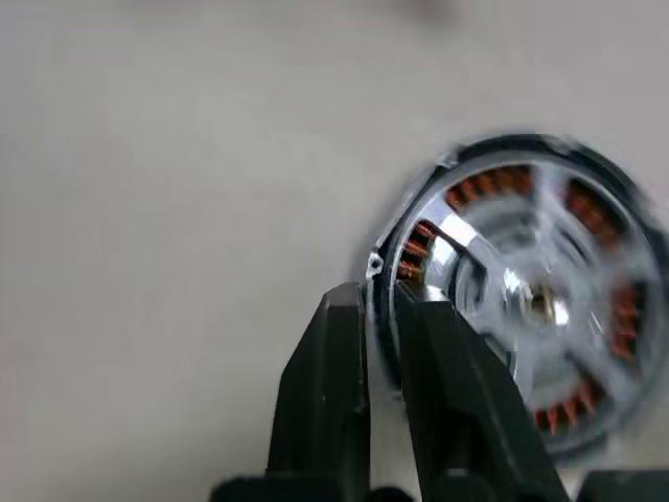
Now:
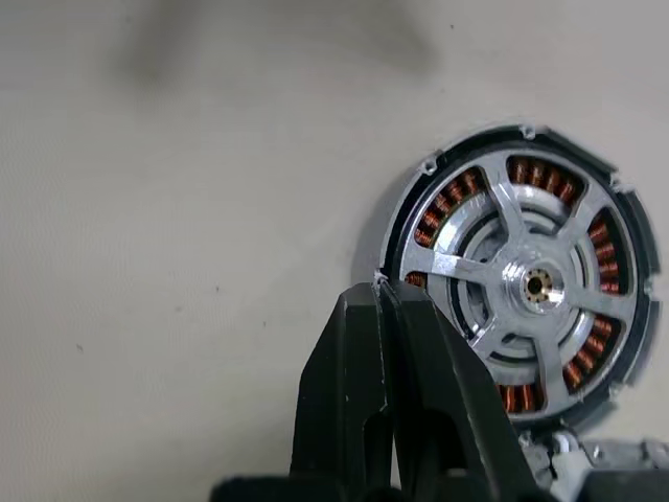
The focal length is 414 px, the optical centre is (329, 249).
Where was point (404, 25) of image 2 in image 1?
out of view
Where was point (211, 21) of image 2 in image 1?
out of view
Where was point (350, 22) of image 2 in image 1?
out of view
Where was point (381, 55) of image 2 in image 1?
out of view
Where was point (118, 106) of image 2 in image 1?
out of view
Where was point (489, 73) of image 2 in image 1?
out of view
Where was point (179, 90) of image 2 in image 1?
out of view
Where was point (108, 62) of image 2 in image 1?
out of view
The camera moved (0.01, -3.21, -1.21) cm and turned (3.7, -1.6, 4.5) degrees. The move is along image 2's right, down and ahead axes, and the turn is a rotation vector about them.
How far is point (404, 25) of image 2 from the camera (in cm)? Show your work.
In image 1: out of view, so can't triangulate
Estimated depth: about 15.0 cm
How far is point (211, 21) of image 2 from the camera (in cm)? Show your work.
In image 1: out of view, so can't triangulate
Estimated depth: about 13.0 cm
